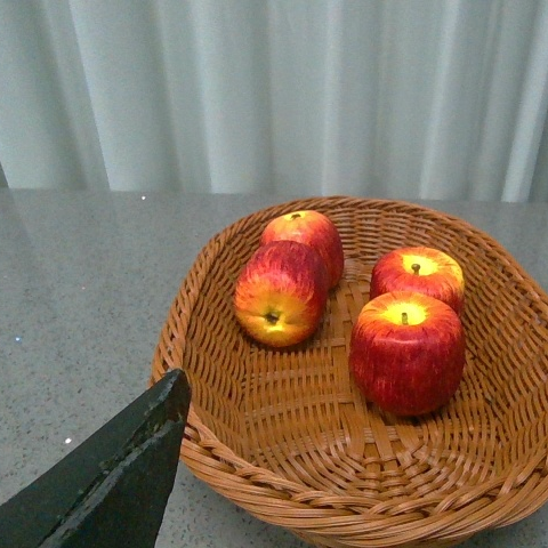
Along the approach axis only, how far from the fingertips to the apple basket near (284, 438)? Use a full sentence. The remaining forward travel before the fingers are even with the apple basket near (284, 438) is 0.100 metres.
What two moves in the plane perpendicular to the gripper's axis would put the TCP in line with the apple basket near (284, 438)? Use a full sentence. To face the apple basket near (284, 438) head-on, the hand should translate 0.035 metres left and 0.136 metres down.
